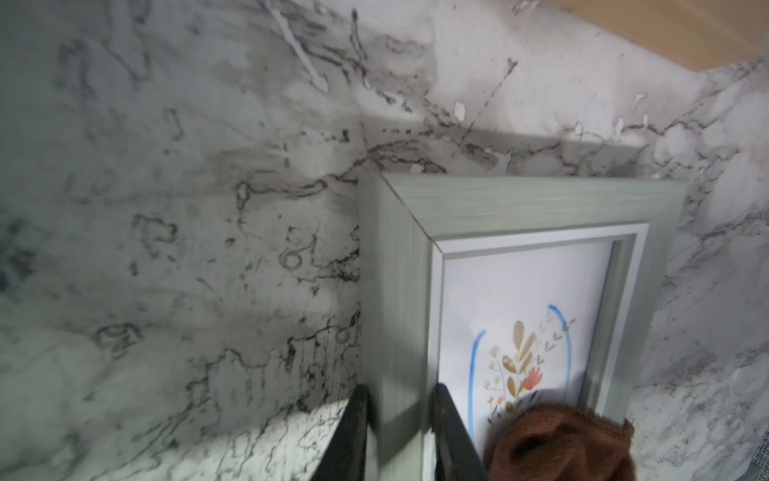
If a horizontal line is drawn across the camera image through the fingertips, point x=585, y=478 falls below it.
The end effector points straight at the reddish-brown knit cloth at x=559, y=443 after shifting 7.3 centimetres to the right and 3.8 centimetres down.
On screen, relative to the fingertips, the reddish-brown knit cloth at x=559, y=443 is lower.
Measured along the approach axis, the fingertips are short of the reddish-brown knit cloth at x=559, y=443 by 0.5 centimetres.
